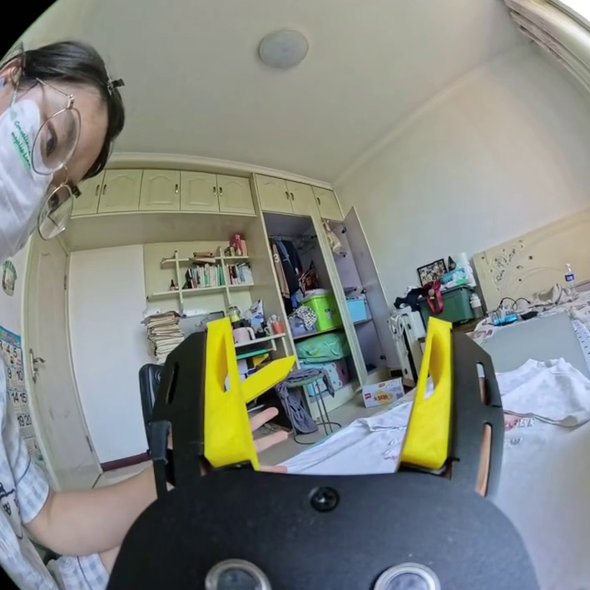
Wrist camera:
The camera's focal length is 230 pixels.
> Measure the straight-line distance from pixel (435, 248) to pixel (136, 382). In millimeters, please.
Best guess: 4873 mm.
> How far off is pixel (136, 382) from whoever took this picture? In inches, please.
Its depth is about 110.6 in.
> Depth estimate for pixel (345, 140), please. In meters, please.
It's about 3.799 m away.
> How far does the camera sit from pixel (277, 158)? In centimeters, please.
Looks like 399.2 cm.
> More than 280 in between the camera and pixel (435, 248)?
no
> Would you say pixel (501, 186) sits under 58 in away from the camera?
no
